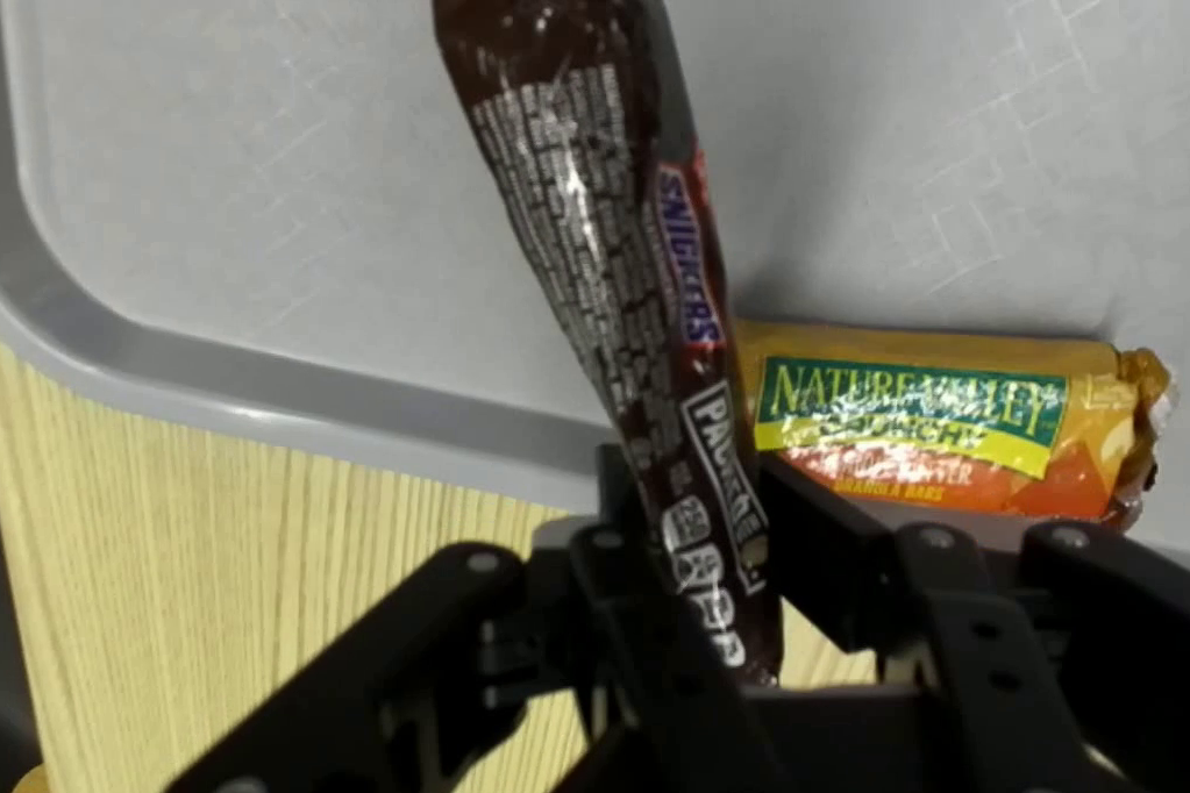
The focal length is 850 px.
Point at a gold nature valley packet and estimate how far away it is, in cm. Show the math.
Location: (1004, 426)
Edges: (941, 507), (959, 335)
Size in the image = sqrt((959 - 941)**2 + (507 - 335)**2) = 173 px
Actual size ~ 4.1 cm
Distance from the camera = focal length * actual size / size in the image = 850 * 4.1 / 173 = 20.1 cm
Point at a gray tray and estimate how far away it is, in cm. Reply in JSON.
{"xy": [208, 205], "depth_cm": 22.2}
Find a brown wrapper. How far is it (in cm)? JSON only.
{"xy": [564, 73], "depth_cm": 11.6}
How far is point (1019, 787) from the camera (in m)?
0.07
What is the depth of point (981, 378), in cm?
18.9
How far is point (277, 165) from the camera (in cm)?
21.5
